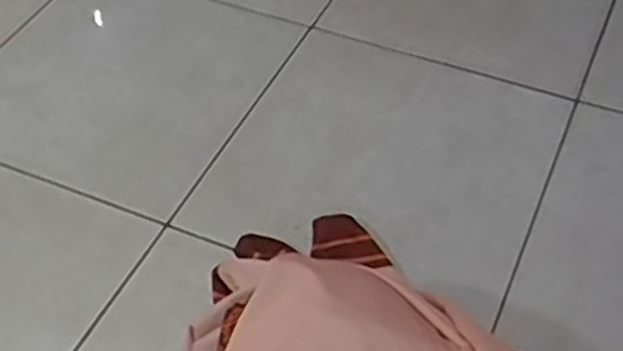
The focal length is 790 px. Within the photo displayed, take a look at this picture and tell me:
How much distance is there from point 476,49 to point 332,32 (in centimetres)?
22.6

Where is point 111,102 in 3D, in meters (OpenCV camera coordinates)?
(-0.261, -0.095, 1.055)

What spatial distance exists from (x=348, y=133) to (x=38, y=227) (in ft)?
1.32

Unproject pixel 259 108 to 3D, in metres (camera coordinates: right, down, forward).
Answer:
(-0.067, -0.087, 1.040)

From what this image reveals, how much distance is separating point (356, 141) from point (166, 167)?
0.824 feet

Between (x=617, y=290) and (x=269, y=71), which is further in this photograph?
(x=269, y=71)

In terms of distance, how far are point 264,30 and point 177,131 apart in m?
0.24

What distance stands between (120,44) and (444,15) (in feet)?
1.60

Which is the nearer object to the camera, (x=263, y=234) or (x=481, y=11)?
(x=263, y=234)

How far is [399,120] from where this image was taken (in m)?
1.06

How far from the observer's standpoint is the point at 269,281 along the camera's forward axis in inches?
23.63

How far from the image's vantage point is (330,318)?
0.60 meters

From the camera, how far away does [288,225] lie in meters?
0.94

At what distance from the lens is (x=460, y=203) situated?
962mm

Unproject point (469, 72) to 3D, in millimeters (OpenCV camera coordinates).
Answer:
(227, -148, 1130)

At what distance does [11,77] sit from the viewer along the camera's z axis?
1.10 meters

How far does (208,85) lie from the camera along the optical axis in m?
1.06

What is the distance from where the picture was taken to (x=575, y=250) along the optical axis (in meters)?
0.91

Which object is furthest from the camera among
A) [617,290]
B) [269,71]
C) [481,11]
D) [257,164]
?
[481,11]

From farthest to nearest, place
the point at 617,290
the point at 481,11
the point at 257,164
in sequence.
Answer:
the point at 481,11
the point at 257,164
the point at 617,290

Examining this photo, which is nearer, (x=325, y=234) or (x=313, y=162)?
(x=325, y=234)

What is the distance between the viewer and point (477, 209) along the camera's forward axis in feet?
3.12

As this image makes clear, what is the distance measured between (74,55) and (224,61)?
0.21 metres
